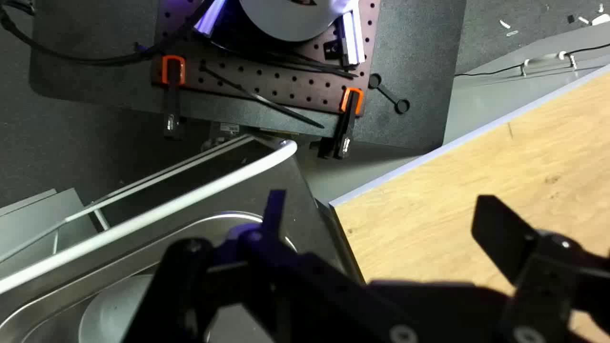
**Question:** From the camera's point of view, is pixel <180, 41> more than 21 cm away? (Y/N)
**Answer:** Y

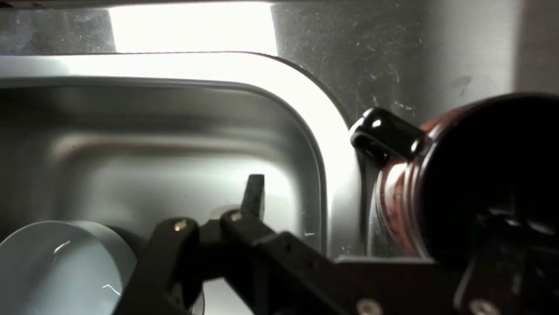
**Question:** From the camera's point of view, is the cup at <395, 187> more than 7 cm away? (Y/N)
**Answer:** Y

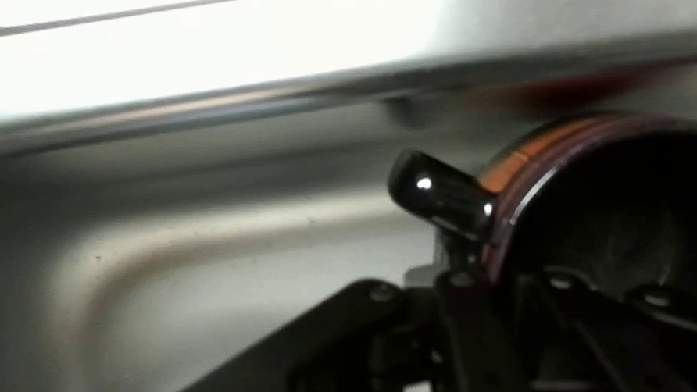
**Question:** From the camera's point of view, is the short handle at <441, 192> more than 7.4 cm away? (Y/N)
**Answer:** Y

